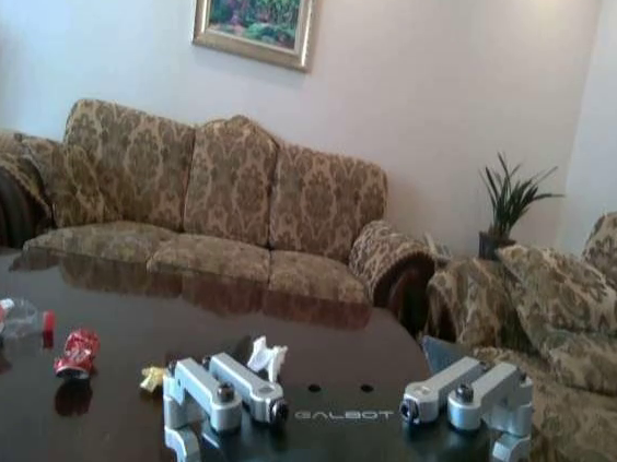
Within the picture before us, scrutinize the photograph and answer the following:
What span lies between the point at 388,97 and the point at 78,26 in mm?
2135

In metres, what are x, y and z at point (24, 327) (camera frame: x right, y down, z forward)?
(-0.596, 0.152, 0.756)

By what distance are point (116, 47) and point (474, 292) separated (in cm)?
244.1

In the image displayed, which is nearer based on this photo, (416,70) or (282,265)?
(282,265)

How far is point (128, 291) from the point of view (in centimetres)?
110.5

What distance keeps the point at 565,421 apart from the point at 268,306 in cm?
93.4

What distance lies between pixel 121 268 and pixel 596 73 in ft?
10.91

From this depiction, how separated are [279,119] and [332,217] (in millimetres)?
693

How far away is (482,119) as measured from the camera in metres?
2.68

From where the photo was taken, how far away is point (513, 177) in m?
2.75

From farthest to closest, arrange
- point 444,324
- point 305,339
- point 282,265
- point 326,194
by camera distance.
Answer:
point 326,194 > point 282,265 > point 444,324 > point 305,339

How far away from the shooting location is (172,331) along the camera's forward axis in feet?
3.05

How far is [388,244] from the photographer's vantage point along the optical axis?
6.027 ft

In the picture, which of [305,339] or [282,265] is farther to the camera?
[282,265]

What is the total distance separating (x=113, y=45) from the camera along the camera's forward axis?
7.791 ft

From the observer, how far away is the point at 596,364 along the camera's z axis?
3.927 feet

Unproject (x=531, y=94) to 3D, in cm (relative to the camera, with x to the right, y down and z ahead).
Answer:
(172.2, -79.2, 269.6)

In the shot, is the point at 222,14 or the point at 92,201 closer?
the point at 92,201

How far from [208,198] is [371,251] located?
1024mm

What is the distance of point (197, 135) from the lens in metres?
2.26

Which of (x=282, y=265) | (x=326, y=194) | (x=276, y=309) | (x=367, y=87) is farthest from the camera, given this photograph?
(x=367, y=87)

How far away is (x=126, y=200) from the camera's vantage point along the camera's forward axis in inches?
83.90

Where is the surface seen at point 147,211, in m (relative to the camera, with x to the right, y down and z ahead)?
(-0.965, -0.090, 2.149)
